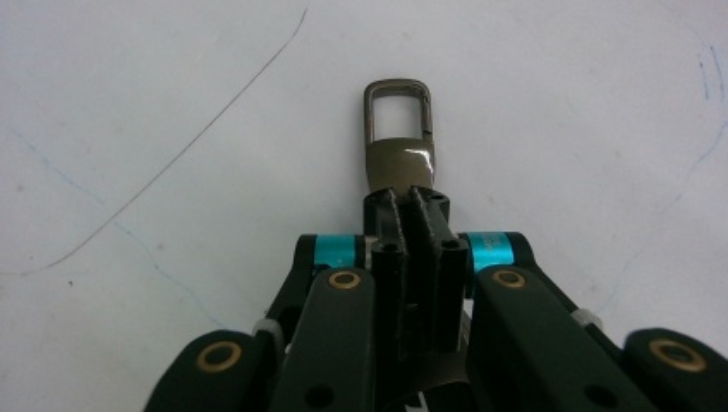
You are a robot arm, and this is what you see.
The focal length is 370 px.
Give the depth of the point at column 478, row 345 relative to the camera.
Around 2.8 in.
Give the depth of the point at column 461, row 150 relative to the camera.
Around 4.7 in.
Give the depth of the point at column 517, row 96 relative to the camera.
Around 4.9 in.
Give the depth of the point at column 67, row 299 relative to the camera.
Around 4.3 in.
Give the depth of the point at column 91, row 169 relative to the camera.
Around 4.6 in.
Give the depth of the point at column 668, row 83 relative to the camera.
Around 4.9 in.
